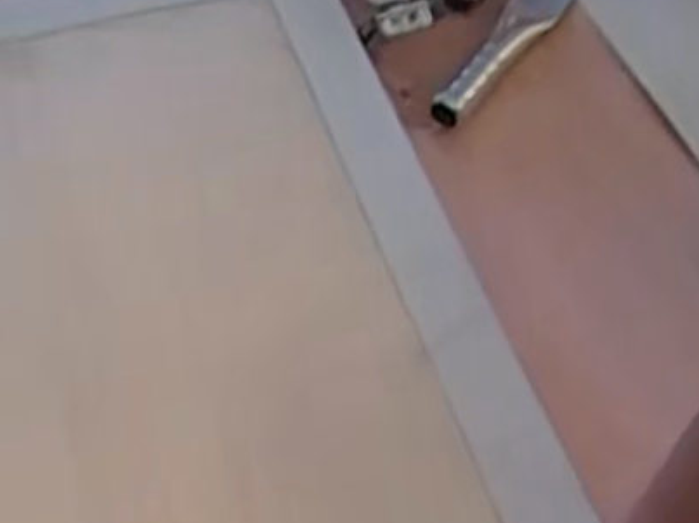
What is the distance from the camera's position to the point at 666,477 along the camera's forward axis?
1.569ft

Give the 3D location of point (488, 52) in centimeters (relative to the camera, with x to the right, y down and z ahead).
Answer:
(9.1, -13.6, 87.3)

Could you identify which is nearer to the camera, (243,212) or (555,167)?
(243,212)

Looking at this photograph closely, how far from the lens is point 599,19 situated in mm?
918

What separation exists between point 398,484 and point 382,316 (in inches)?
3.58

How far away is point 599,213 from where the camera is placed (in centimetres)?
81.7

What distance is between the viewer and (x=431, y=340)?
27.63 inches

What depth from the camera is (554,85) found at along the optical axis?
2.871 ft

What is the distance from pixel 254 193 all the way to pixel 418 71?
18.5 cm

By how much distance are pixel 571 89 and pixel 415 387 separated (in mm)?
284

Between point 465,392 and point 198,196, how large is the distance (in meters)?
0.17

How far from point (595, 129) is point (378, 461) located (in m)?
0.30

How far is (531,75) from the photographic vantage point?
88.1cm

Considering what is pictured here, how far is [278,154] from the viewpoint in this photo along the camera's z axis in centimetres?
77.7

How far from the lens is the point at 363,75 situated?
2.888 feet

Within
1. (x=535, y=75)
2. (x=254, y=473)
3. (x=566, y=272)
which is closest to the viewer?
(x=254, y=473)

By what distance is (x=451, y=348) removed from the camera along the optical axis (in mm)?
702

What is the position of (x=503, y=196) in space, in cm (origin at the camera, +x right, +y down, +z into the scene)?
(9.5, -4.0, 82.0)

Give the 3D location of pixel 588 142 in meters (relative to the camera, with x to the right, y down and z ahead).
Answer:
(0.153, -0.076, 0.849)

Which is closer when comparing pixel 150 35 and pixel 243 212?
pixel 243 212

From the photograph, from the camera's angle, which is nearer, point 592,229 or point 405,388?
point 405,388

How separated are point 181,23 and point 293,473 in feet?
1.14

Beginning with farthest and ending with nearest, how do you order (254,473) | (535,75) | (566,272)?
(535,75), (566,272), (254,473)
